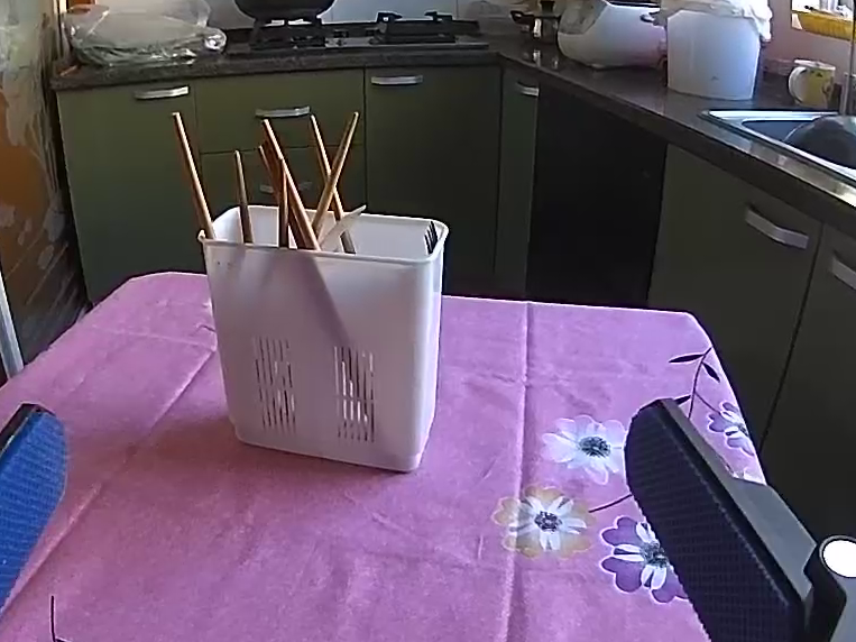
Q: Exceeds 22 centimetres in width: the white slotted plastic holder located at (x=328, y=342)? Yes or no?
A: no
